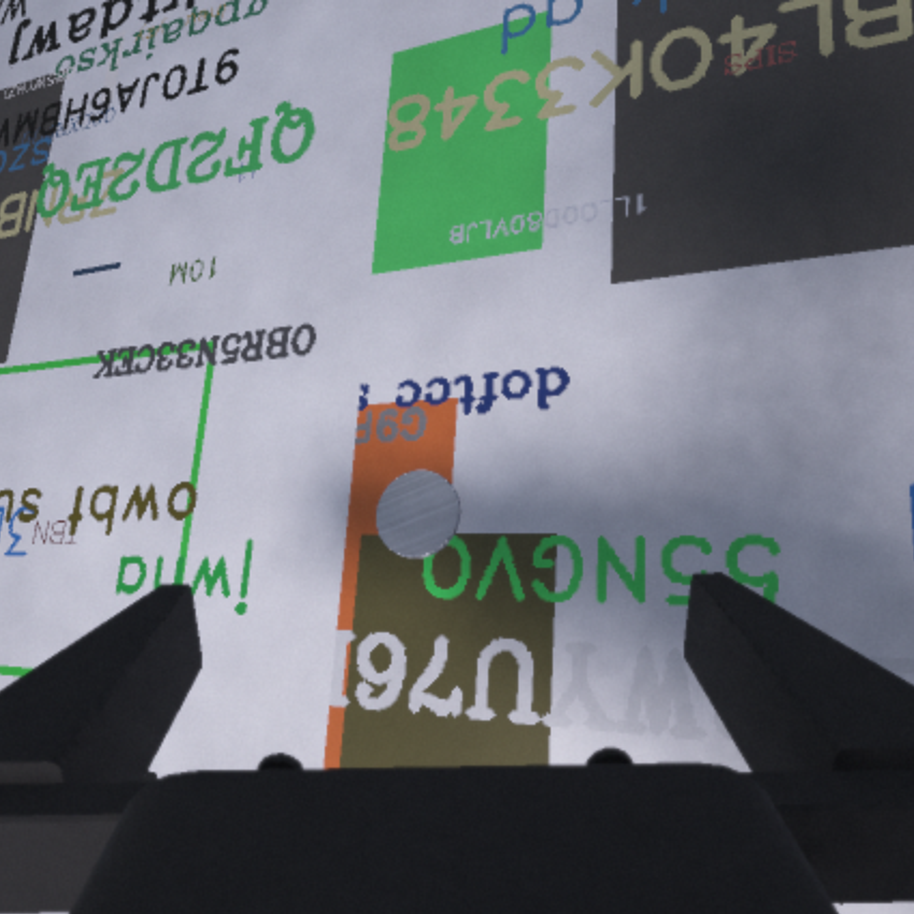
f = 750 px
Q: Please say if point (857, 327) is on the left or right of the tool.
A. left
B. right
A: B
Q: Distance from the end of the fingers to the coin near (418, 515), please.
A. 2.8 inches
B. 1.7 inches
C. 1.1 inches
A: A
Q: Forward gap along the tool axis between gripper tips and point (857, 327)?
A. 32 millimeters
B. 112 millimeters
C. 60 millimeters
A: C
